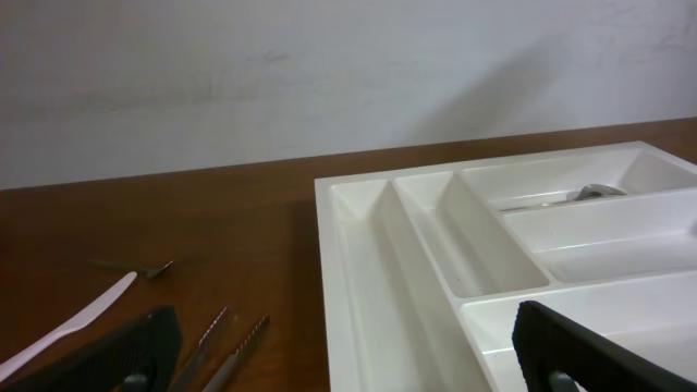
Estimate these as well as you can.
As seen in the photo, which lies farther from the camera: the spot at pixel (214, 335) or the spot at pixel (174, 323)?
Options: the spot at pixel (214, 335) | the spot at pixel (174, 323)

the spot at pixel (214, 335)

As seen in the photo, which lies farther from the camera: the spot at pixel (48, 166) or the spot at pixel (484, 327)?
Options: the spot at pixel (48, 166) | the spot at pixel (484, 327)

the spot at pixel (48, 166)

As seen in the photo, which lies farther from the camera: the spot at pixel (254, 268) or the spot at pixel (546, 19)?
Options: the spot at pixel (546, 19) | the spot at pixel (254, 268)

the spot at pixel (546, 19)

